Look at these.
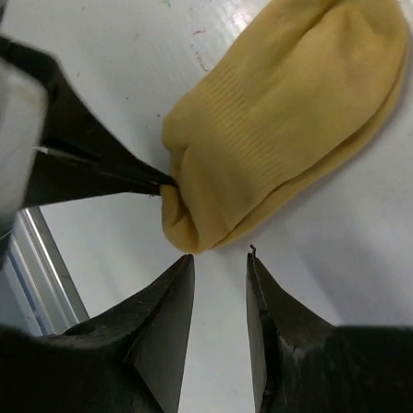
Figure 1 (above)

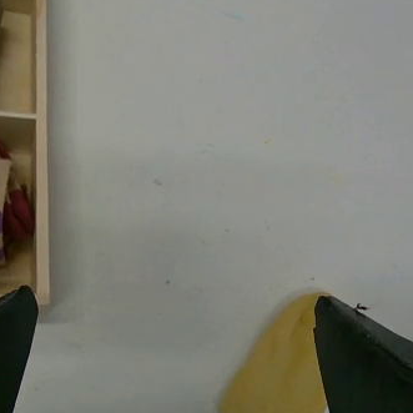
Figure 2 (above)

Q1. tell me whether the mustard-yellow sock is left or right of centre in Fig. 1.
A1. Right.

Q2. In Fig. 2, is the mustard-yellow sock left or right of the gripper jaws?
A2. Right.

